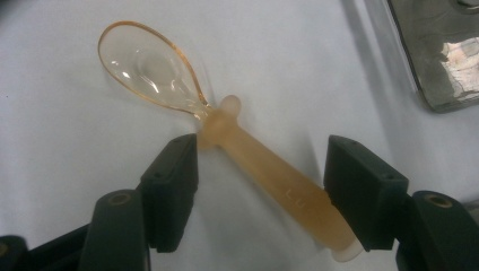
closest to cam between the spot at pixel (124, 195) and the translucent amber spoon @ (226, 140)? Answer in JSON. {"result": "spot at pixel (124, 195)"}
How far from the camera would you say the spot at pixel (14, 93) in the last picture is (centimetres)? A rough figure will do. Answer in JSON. {"result_cm": 11}
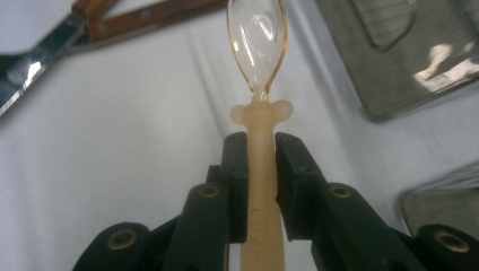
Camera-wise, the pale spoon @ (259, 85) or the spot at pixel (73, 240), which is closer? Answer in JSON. {"result": "pale spoon @ (259, 85)"}
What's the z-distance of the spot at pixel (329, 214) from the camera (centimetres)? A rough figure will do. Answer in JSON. {"result_cm": 6}
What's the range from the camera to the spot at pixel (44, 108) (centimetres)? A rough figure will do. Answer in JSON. {"result_cm": 14}
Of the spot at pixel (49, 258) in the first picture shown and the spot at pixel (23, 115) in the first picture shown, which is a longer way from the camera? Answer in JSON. {"result": "spot at pixel (23, 115) in the first picture shown"}
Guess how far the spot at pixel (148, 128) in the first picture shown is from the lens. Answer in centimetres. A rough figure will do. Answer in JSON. {"result_cm": 11}
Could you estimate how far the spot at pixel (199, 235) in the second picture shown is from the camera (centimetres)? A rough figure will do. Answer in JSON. {"result_cm": 5}
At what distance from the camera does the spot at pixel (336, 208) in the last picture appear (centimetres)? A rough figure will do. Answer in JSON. {"result_cm": 6}
